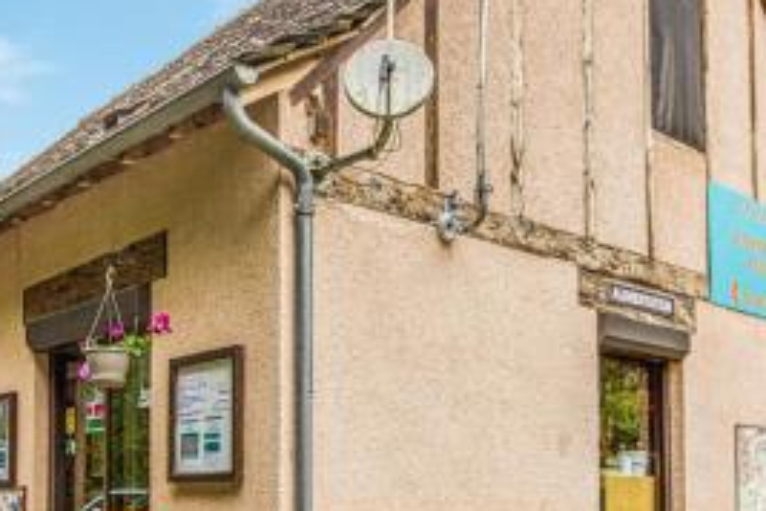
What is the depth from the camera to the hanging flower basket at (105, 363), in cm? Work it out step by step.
Edges: (81, 368), (129, 368)
Real size parallel to the image plane ≈ 29.6 cm
Apparent size = 129 - 81 = 48 px
Focal length ≈ 1110 px
Depth = focal length × real size / apparent size = 1110 × 29.6 / 48 = 684.5 cm
